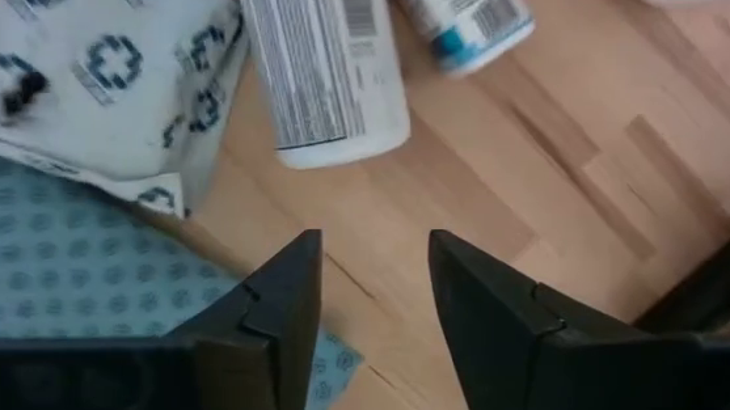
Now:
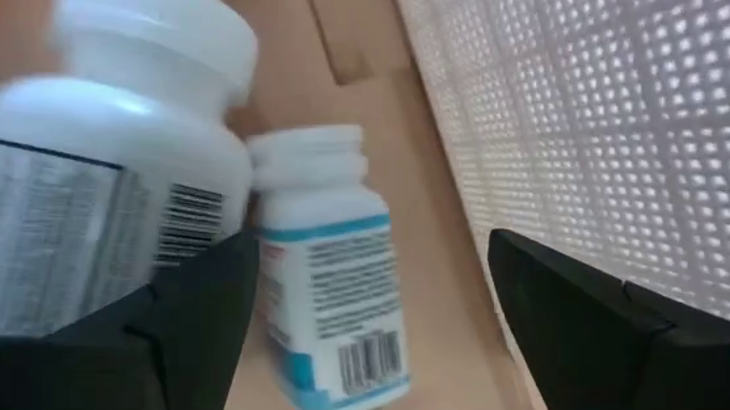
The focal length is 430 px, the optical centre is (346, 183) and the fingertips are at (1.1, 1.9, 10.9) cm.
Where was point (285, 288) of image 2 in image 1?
out of view
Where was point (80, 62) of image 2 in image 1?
out of view
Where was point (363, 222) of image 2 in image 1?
out of view
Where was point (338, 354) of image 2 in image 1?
[474, 18]
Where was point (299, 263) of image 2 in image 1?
out of view
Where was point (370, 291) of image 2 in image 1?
out of view
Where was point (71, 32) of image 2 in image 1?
out of view
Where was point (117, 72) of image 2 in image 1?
out of view
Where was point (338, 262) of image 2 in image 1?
out of view
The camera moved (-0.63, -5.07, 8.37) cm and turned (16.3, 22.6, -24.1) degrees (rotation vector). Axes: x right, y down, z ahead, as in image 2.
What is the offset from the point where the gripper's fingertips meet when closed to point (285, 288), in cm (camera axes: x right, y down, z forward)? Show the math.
In image 1: out of view, so can't triangulate
Depth ≈ 11.8 cm
Right of the camera = (x - centre x) * depth / focal length = (285 - 346) * 11.8 / 430 = -1.7 cm
Down from the camera = (y - centre y) * depth / focal length = (288 - 183) * 11.8 / 430 = 2.9 cm
Offset = (right, down, depth) - fingertips = (-1.7, 2.9, 11.8) - (1.1, 1.9, 10.9) = (-2.8, 1.0, 0.9) cm
Between the fingers? maybe
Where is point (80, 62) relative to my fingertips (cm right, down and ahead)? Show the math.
In image 1: out of view, so can't triangulate
Depth ≈ 9.2 cm
Right of the camera = (x - centre x) * depth / focal length = (80 - 346) * 9.2 / 430 = -5.7 cm
Down from the camera = (y - centre y) * depth / focal length = (62 - 183) * 9.2 / 430 = -2.6 cm
Offset = (right, down, depth) - fingertips = (-5.7, -2.6, 9.2) - (1.1, 1.9, 10.9) = (-6.8, -4.5, -1.7) cm
Between the fingers? no
